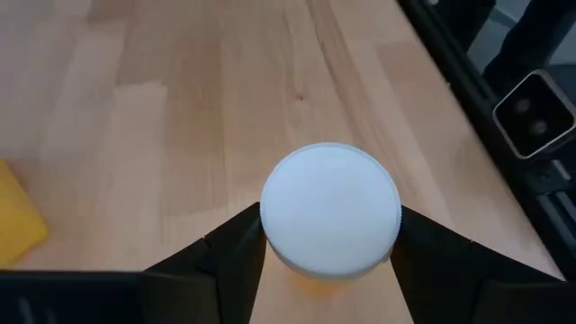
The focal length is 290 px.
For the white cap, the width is 43 mm.
